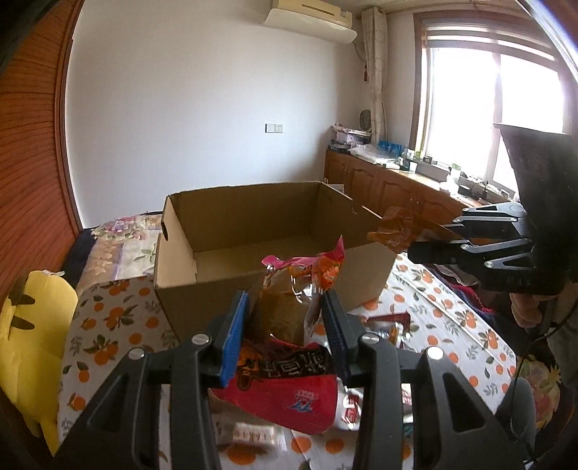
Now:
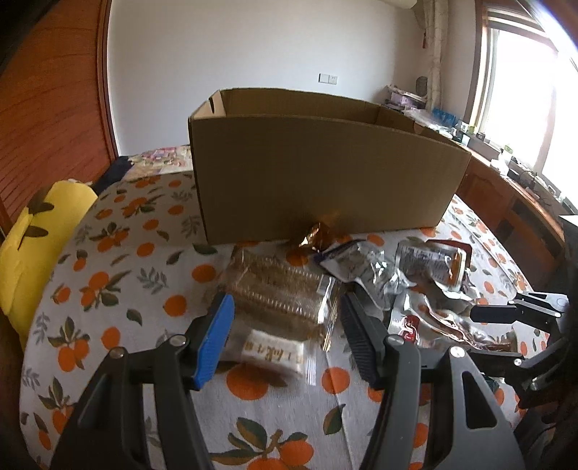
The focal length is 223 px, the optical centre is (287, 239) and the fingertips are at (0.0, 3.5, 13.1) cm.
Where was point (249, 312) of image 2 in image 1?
[230, 411]
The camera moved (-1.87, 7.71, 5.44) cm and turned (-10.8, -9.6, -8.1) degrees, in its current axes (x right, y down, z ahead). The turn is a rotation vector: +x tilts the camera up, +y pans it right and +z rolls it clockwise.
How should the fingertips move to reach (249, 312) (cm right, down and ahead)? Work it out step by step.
In image 1: (230, 411)
Lens distortion: too large to triangulate
Depth by eye ~ 14.8 cm
Right of the camera ~ -2.7 cm
Down from the camera ~ 5.1 cm
From the fingertips = (right, down, depth) - fingertips = (-2.7, 5.1, 14.8) - (0.0, 3.5, 13.1) = (-2.7, 1.6, 1.7) cm
If I closed now, would that point be between the fingertips? no
